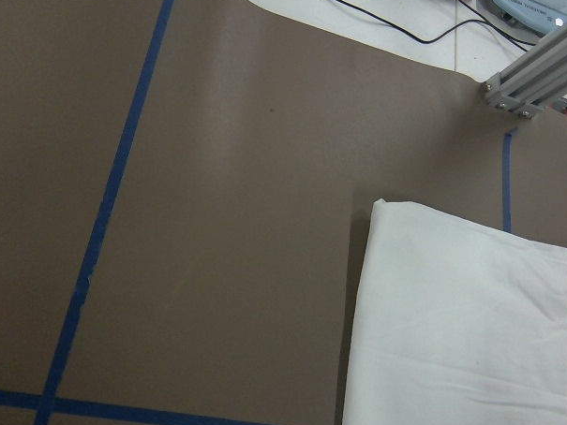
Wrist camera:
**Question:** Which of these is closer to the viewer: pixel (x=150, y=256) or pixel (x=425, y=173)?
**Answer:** That would be pixel (x=150, y=256).

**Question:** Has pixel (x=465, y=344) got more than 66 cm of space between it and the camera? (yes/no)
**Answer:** No.

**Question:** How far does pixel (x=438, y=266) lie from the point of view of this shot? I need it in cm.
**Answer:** Around 43.2 cm.

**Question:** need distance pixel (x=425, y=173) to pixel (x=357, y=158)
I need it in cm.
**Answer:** Around 7.8 cm.

